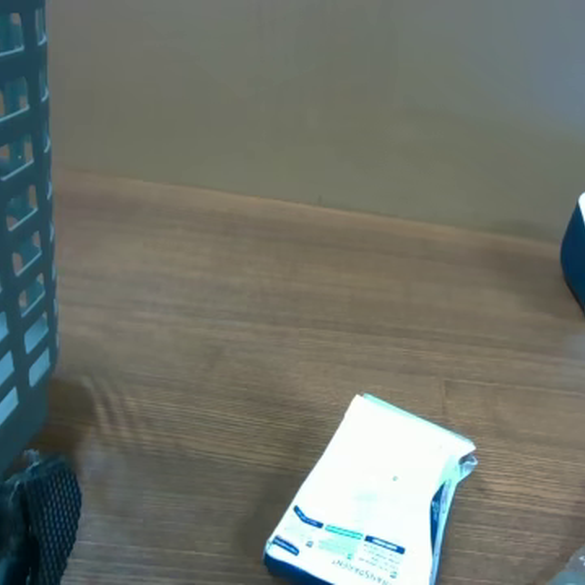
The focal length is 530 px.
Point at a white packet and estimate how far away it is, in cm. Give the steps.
Pixel: (356, 537)
Endpoints: (307, 478), (440, 538)
Span in pixels = sqrt((440 - 307)^2 + (538 - 478)^2) = 146 px
Physical span ≈ 7.2 cm
Depth = focal length * physical span / span in pixels = 530 * 7.2 / 146 = 26.1 cm
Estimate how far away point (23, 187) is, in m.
0.22
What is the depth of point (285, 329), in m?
0.42
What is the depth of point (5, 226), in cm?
21.7
